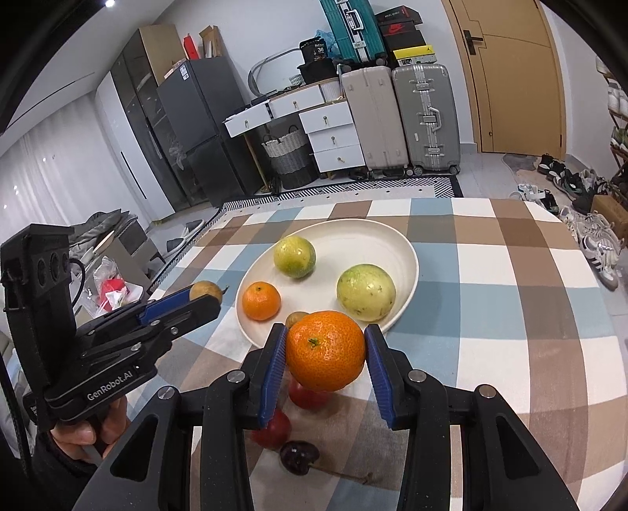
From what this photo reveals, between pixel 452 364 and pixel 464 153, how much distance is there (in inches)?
78.73

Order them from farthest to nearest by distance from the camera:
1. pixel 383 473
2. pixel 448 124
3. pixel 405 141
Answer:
pixel 405 141, pixel 448 124, pixel 383 473

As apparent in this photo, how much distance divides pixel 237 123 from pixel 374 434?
1.925 metres

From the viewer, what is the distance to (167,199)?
243.0cm

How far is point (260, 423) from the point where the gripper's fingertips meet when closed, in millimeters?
70

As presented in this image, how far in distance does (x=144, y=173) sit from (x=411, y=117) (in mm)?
2988

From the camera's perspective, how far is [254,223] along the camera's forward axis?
45.5 cm

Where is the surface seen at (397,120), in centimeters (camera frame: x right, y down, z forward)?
(43.3, -92.0, 120.9)

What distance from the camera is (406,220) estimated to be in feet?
1.036

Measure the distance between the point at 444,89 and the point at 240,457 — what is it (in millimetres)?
1553

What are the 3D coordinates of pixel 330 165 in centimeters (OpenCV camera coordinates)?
(3.5, -75.9, 159.3)

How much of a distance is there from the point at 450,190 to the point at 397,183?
0.346 meters

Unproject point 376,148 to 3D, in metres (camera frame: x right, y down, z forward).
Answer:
(0.327, -0.801, 1.394)

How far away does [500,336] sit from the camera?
0.521 ft

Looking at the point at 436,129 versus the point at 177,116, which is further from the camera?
the point at 177,116

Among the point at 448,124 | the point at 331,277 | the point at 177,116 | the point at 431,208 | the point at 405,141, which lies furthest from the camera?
the point at 177,116

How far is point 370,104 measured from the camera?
118.2 cm

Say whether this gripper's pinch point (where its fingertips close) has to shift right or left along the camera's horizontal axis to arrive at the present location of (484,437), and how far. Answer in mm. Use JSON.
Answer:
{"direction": "right", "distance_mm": 44}

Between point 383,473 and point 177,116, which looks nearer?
point 383,473

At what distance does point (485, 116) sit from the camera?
125.6cm

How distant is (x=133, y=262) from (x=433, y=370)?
1494 mm

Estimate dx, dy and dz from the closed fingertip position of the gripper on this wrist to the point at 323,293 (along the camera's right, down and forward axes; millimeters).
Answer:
(-4, -14, 128)

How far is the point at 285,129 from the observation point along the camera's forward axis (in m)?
1.886

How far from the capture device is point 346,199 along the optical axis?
4.612ft

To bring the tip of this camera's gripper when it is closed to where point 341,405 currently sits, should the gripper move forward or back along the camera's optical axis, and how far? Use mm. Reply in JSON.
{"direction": "forward", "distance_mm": 36}

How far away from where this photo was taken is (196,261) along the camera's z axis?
0.424m

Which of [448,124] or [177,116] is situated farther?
[177,116]
